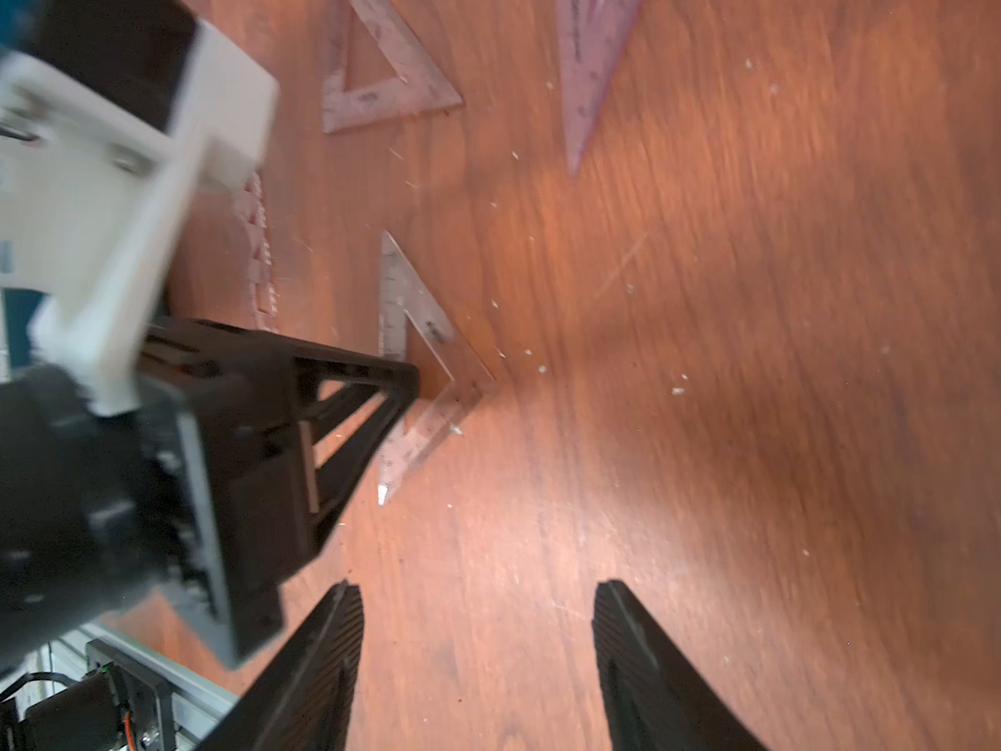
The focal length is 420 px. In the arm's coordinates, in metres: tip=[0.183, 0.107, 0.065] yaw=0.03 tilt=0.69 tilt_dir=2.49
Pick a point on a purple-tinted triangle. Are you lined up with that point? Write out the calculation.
Purple-tinted triangle: pixel (589, 71)
Spot straight below the gripper: (578, 523)
Offset right in the picture ≈ 0.002 m
Offset up in the picture ≈ 0.137 m
Picture right, in the arm's axes = (cos(yaw), sin(yaw)) = (cos(0.03), sin(0.03)) = (1.000, 0.030)
Picture up, in the arm's axes = (-sin(yaw), cos(yaw)) = (-0.030, 1.000)
Move = offset right · picture right + offset up · picture up = 0.002 · (1.000, 0.030) + 0.137 · (-0.030, 1.000) = (-0.002, 0.137) m
Goal = tip + move = (0.183, 0.107) + (-0.002, 0.137) = (0.181, 0.244) m
Length of the move = √((-0.002)² + 0.137²) = 0.137 m
Lined up (within 0.02 m)? 0.137 ≥ 0.02, so no
